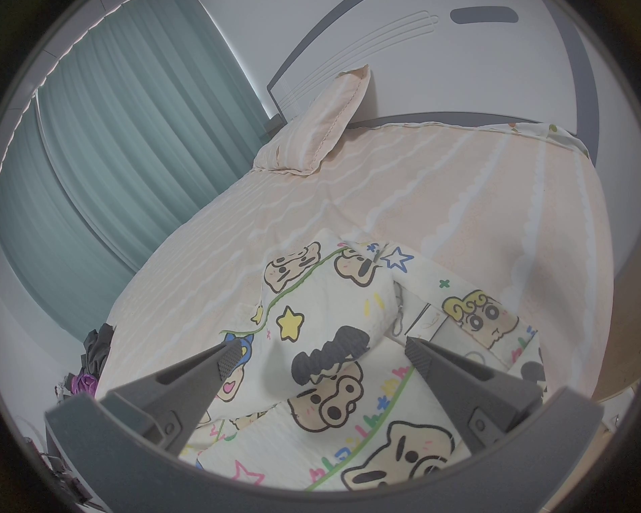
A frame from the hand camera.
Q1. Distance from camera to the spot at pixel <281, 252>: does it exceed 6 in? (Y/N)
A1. Y

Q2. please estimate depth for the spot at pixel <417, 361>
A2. about 7.6 cm

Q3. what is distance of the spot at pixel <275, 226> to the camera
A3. about 27.6 cm

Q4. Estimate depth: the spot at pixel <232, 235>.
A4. about 34.8 cm

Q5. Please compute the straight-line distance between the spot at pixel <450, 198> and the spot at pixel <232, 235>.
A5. about 38.5 cm

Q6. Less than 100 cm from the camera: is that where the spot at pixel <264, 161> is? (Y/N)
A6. Y

